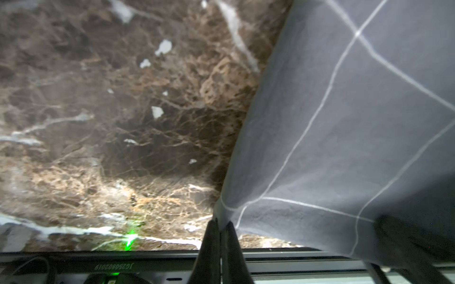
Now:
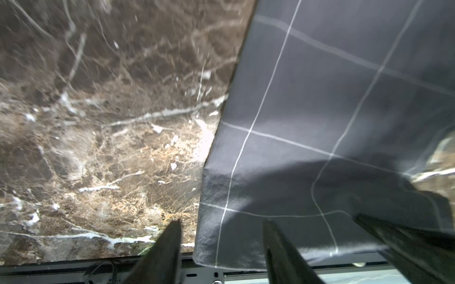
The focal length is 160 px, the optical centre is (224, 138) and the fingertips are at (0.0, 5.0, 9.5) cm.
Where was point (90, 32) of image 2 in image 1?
out of view
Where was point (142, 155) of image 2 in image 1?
[86, 77]
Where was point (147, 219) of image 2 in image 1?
[104, 203]
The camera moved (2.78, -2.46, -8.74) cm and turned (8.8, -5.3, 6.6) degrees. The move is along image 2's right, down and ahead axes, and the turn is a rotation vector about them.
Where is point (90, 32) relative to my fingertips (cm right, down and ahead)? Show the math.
In image 1: out of view, so can't triangulate
Estimated depth ≈ 13.5 cm
Right of the camera ≈ -11.4 cm
Down from the camera ≈ -8.5 cm
From the fingertips = (right, down, depth) - fingertips = (-11.4, -8.5, 13.5) - (0.0, 5.0, 9.5) = (-11.4, -13.5, 4.0) cm
Is that point where the fingertips would close? no
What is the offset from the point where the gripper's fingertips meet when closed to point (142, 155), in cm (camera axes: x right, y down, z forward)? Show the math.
In image 1: (86, 77)
Lens distortion: small, but non-square pixels can throw off triangulation
Estimated depth ≈ 17.4 cm
Right of the camera ≈ -9.0 cm
Down from the camera ≈ 1.7 cm
From the fingertips = (right, down, depth) - fingertips = (-9.0, 1.7, 17.4) - (0.0, 5.0, 9.5) = (-9.0, -3.3, 7.9) cm
Is that point where the fingertips would close? no
